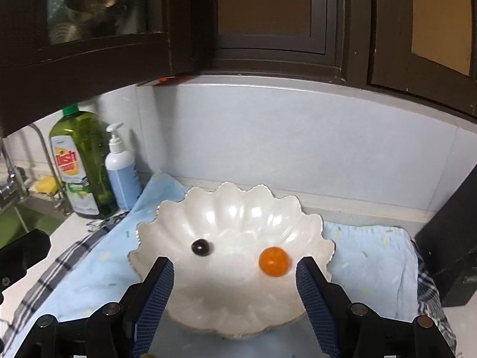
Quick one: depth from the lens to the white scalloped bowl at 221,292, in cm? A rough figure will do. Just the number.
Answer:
32
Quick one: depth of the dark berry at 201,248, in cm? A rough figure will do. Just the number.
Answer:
37
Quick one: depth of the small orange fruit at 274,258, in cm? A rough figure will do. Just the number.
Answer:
33
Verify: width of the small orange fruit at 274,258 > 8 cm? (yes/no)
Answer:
No.
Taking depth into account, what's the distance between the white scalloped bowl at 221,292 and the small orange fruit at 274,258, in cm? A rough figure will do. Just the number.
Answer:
9
